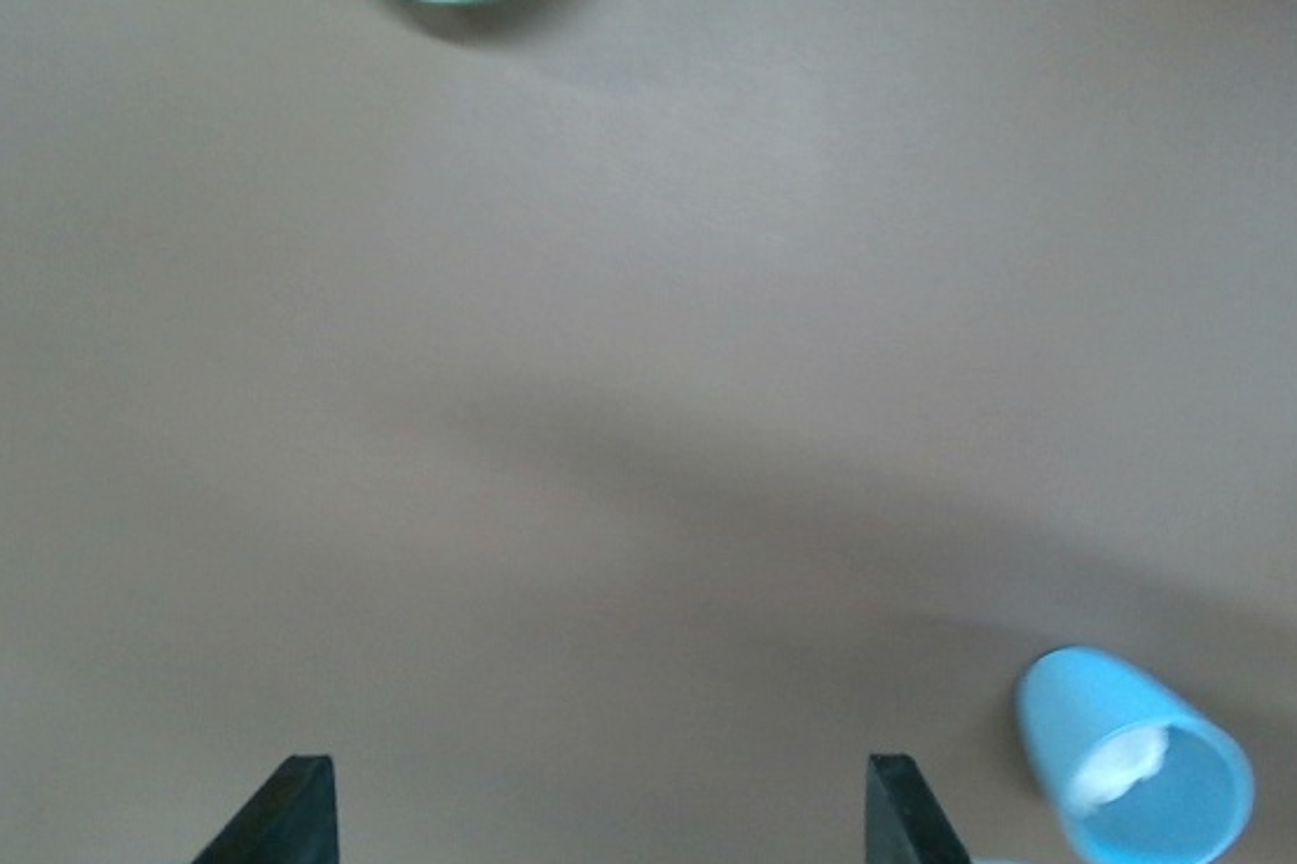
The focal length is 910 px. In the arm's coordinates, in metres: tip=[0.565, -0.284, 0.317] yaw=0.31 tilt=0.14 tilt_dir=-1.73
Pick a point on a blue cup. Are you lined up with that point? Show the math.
Blue cup: at (1150, 785)
Going straight down, the gripper lands at: (680, 417)
Error right in the picture ~ 0.237 m
Error up in the picture ~ -0.183 m
Picture right, in the arm's axes = (cos(yaw), sin(yaw)) = (cos(0.31), sin(0.31)) = (0.952, 0.305)
Picture up, in the arm's axes = (-sin(yaw), cos(yaw)) = (-0.305, 0.952)
Move = error right * picture right + error up * picture up = 0.237 * (0.952, 0.305) + (-0.183) * (-0.305, 0.952) = (0.281, -0.102) m
New position = tip + move = (0.565, -0.284) + (0.281, -0.102) = (0.846, -0.386) m
Length of the move = sqrt(0.281**2 + (-0.102)**2) = 0.299 m
Lined up (within 0.02 m)? 0.299 >= 0.02, so no
